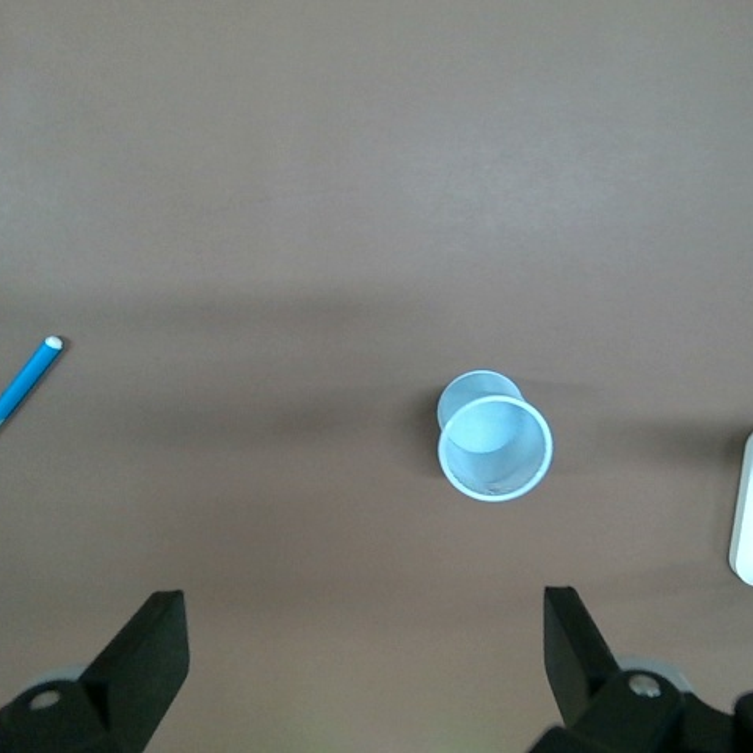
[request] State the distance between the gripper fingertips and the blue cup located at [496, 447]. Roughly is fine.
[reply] 42 cm
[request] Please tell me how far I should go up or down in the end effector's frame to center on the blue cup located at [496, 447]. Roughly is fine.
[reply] 5 cm down
